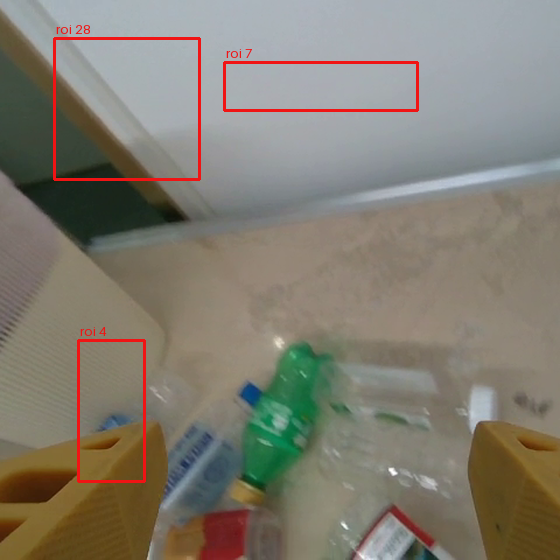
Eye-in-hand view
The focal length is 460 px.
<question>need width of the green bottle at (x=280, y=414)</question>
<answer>6 cm</answer>
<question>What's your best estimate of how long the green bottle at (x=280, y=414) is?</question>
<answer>14 cm</answer>
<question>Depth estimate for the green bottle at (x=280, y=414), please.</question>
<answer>43 cm</answer>
